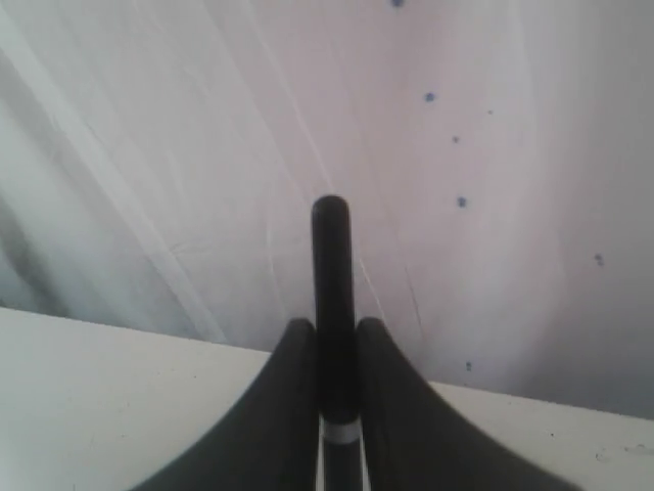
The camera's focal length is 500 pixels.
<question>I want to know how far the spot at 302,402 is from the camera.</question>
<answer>8.8cm</answer>
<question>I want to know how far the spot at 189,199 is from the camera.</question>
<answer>59.8cm</answer>
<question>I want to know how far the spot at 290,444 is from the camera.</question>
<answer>7.2cm</answer>
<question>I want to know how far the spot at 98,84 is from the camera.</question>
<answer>54.2cm</answer>
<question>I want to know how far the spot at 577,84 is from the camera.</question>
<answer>34.6cm</answer>
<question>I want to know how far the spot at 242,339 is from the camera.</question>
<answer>73.8cm</answer>
